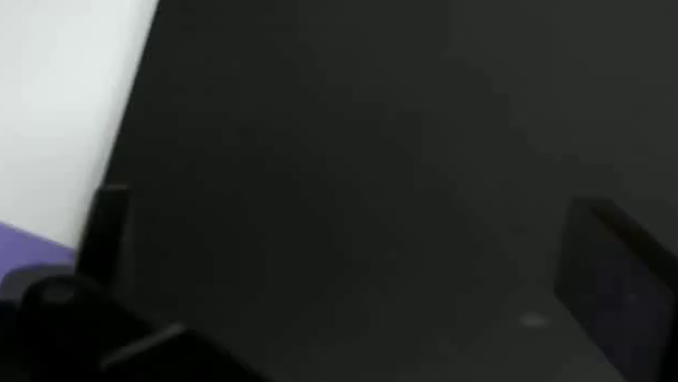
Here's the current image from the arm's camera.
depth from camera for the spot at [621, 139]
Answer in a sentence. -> In this image, the depth of the spot at [621, 139] is roughly 0.591 meters.
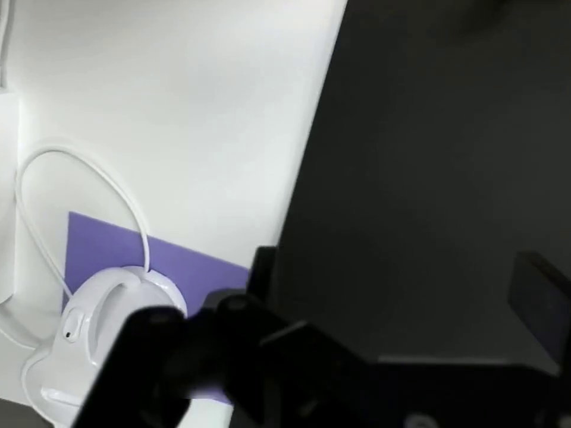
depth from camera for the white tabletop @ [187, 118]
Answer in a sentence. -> In this image, the depth of the white tabletop @ [187, 118] is roughly 0.559 meters.
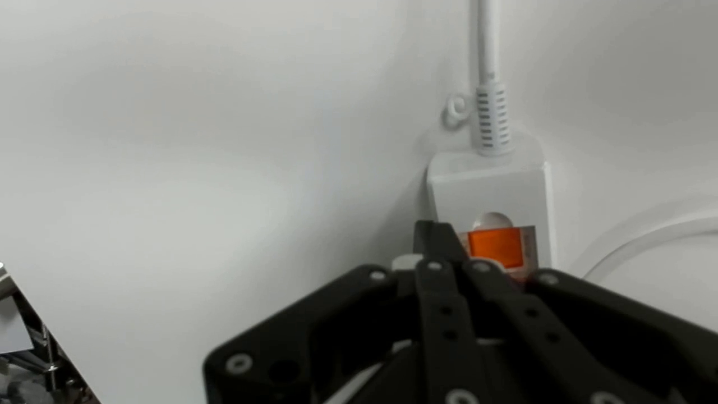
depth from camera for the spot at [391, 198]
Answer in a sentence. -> In this image, the depth of the spot at [391, 198] is roughly 0.236 meters.
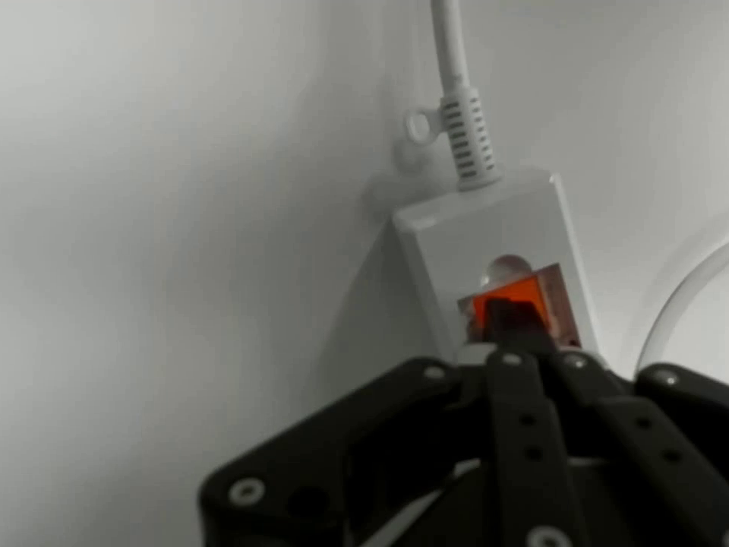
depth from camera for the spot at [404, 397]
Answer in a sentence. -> In this image, the depth of the spot at [404, 397] is roughly 0.110 meters.
